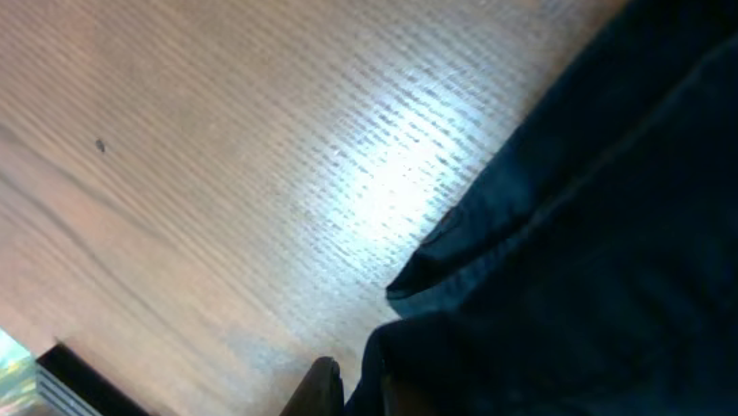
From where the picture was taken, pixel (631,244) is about 13.6 centimetres away.
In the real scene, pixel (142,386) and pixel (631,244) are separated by 33.7 centimetres, point to point.
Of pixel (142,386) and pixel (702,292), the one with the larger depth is pixel (142,386).
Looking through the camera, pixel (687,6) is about 10.8 centimetres away.
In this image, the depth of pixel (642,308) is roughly 14.2 centimetres.
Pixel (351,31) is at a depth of 14.2 centimetres.
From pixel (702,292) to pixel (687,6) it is 8.2 centimetres.
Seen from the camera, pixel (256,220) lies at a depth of 19.5 centimetres.
